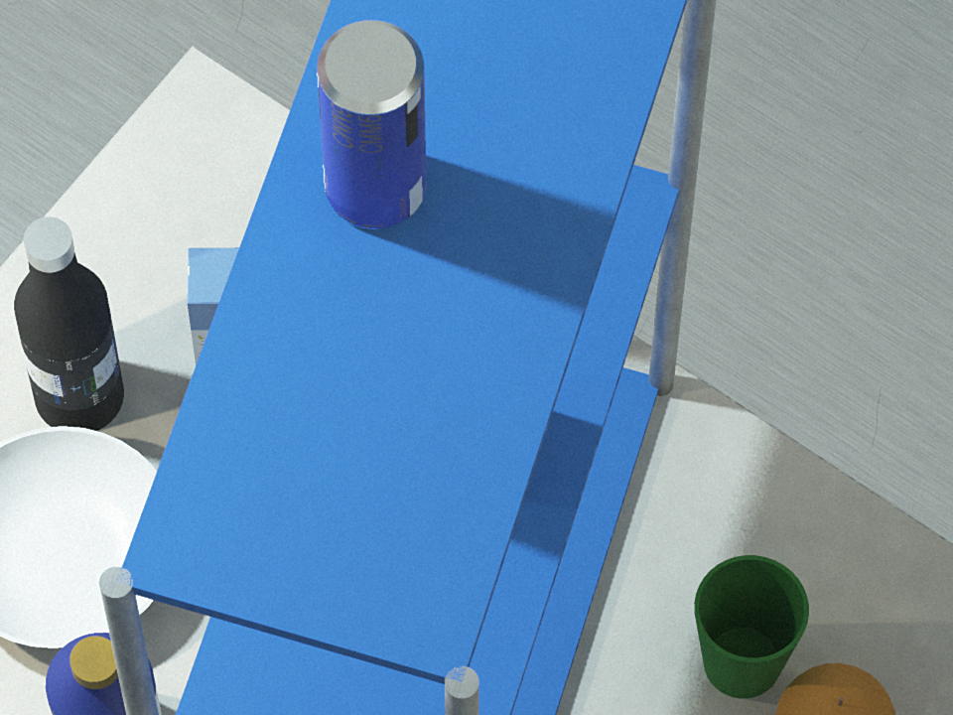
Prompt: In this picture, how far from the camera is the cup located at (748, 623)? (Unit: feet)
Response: 8.9 ft

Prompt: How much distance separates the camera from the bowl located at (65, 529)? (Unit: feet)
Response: 9.0 ft

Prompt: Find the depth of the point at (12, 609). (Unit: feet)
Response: 8.9 ft

